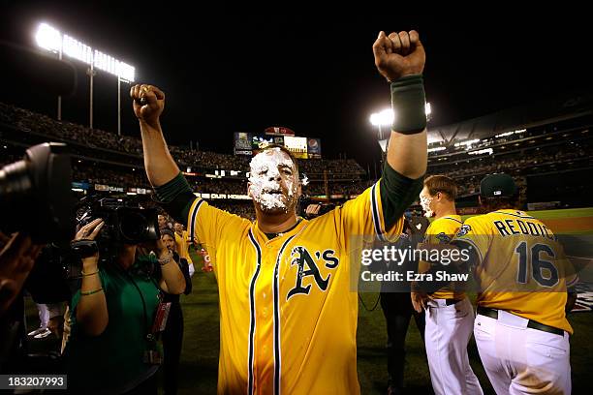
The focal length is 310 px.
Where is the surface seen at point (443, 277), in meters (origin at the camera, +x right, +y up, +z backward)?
(1.46, -0.80, -3.08)

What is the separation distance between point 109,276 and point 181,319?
1689 millimetres

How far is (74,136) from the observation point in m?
32.2

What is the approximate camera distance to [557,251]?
266 cm

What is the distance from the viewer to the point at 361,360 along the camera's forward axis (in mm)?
4559

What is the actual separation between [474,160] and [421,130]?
58.4 meters

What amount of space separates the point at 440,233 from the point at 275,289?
238 centimetres

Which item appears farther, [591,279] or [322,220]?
[591,279]

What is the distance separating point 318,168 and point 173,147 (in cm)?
2565

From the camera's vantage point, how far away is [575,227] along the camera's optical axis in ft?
63.2

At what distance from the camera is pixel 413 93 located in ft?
4.26

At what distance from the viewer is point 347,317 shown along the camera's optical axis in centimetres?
161

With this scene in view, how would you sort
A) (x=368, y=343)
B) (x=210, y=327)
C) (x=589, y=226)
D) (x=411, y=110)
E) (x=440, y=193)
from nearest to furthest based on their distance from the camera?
(x=411, y=110) < (x=440, y=193) < (x=368, y=343) < (x=210, y=327) < (x=589, y=226)

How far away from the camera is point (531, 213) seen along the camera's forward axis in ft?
86.5

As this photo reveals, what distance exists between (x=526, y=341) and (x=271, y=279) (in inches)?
84.3

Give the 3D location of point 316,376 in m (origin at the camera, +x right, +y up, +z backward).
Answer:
(0.10, -0.87, -1.51)

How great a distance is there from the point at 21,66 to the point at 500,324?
10.6 ft

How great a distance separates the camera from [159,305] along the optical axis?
2.69 metres

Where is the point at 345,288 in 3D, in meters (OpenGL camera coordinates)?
(0.26, -0.49, -1.65)

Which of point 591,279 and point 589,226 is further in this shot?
point 589,226

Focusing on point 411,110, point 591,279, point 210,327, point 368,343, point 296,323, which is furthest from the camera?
point 591,279

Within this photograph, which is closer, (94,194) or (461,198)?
(94,194)

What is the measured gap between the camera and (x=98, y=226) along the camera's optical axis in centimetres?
212
